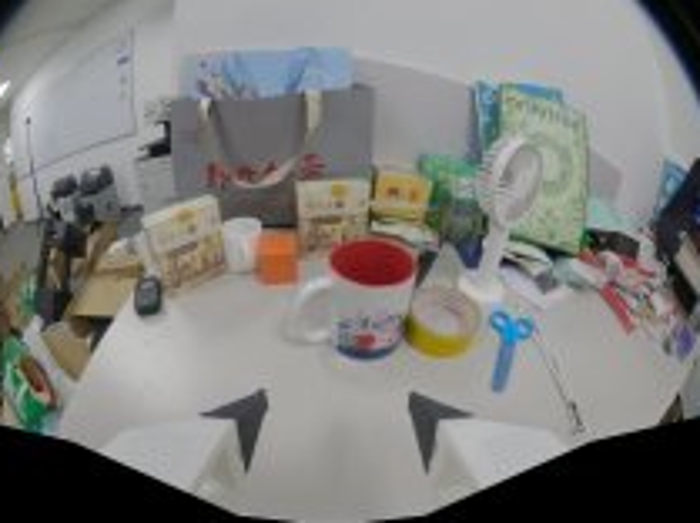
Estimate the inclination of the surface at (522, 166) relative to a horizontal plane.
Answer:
88 degrees
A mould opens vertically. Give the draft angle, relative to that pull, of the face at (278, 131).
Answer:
3 degrees
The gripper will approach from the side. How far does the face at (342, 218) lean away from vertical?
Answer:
1 degree
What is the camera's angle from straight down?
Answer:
57 degrees
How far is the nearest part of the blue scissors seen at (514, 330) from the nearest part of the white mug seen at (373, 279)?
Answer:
10 cm
